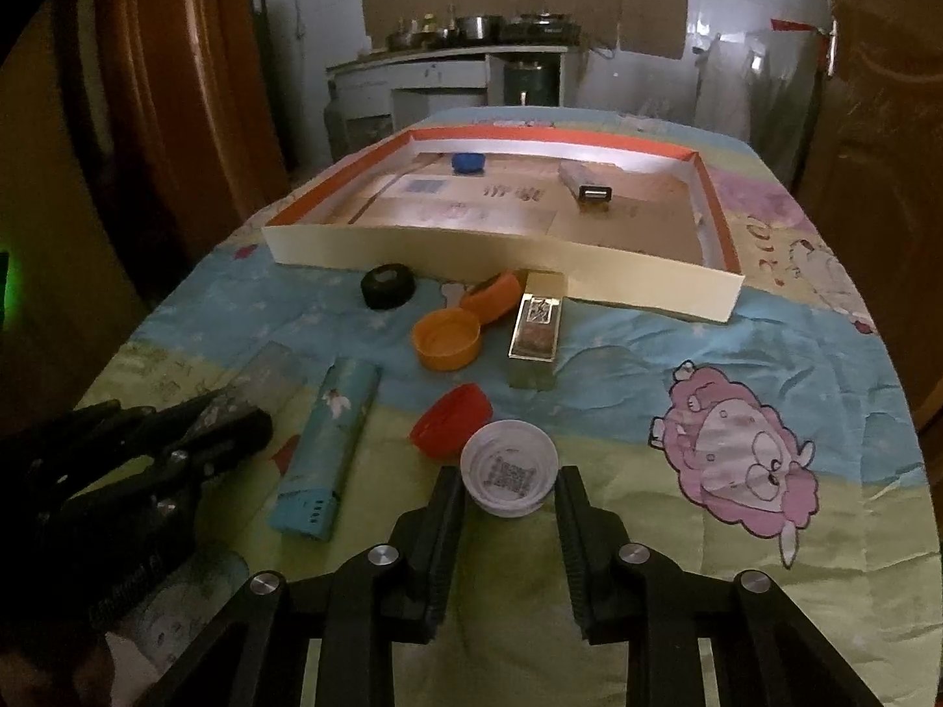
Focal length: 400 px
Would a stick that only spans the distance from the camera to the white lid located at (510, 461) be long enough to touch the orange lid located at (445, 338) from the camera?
no
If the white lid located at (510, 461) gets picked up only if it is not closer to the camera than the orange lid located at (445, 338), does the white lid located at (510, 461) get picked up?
no
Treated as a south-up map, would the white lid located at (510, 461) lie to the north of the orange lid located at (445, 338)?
yes
